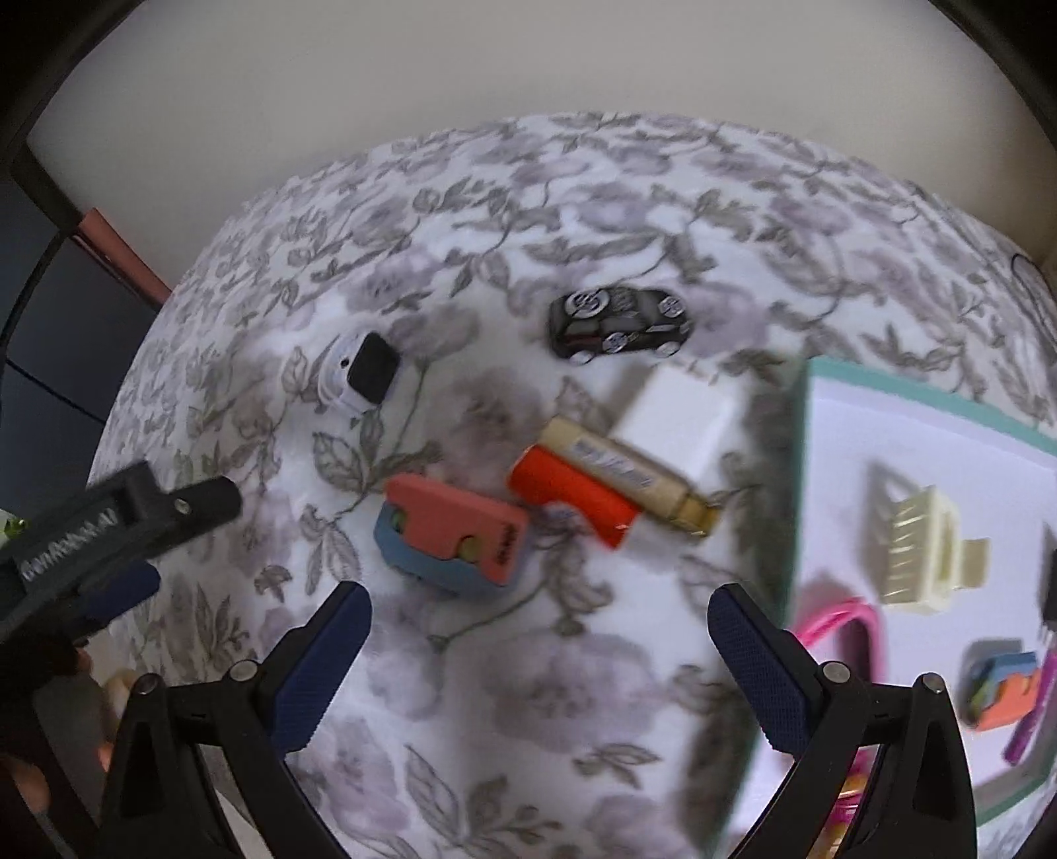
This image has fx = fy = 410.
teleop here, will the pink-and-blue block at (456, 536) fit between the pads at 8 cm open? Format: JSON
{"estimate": true}
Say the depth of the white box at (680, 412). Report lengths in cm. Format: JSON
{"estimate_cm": 15.5}
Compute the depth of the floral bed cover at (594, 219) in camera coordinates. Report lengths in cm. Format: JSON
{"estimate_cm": 23.4}
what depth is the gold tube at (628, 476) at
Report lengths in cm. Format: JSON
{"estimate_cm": 15.6}
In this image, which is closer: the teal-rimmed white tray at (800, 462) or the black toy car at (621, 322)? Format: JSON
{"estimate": "teal-rimmed white tray"}
